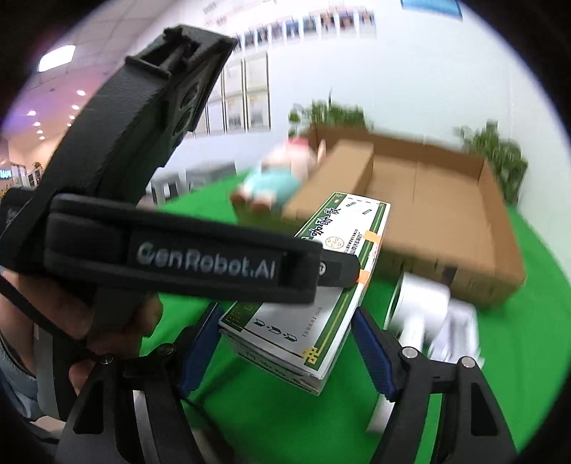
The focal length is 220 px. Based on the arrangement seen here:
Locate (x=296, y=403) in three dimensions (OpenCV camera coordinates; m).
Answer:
(0.005, 0.125, 0.143)

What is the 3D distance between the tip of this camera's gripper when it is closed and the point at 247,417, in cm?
10.4

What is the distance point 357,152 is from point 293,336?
1.215 feet

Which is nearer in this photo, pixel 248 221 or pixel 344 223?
pixel 344 223

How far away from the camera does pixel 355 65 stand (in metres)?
0.892

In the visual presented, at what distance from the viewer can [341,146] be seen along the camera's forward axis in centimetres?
39.1

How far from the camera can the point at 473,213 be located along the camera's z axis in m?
0.303

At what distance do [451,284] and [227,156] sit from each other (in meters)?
1.801

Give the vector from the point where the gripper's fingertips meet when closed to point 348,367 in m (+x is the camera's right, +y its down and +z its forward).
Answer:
(0.050, 0.070, 0.037)

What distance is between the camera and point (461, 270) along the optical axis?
0.596 feet

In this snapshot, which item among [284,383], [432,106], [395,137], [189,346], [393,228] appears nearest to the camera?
[189,346]

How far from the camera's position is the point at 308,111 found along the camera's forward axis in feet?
3.398

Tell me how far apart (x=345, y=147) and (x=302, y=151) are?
0.107 metres

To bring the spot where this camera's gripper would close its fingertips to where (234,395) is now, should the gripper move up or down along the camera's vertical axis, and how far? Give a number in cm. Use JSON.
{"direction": "down", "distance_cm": 8.8}

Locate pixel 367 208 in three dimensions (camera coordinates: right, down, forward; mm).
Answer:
(64, -32, 171)

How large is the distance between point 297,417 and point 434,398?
11.9cm

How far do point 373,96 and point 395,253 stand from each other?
3.923ft

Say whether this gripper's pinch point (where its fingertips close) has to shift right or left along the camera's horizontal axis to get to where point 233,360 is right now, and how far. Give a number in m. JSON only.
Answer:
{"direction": "left", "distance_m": 0.053}

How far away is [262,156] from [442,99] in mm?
1288

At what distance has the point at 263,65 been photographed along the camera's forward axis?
43.46 inches

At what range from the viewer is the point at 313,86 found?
1085mm

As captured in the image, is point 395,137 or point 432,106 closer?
point 395,137

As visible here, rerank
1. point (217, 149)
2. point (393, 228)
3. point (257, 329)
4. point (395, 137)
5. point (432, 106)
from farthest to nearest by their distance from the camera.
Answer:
point (217, 149) > point (432, 106) > point (395, 137) > point (393, 228) > point (257, 329)

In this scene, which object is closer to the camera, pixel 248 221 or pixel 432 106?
pixel 248 221

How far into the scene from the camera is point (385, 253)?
0.742 ft

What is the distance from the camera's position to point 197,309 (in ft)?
0.738

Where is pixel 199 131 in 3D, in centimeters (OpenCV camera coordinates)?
(-80.7, -102.6, 163.8)
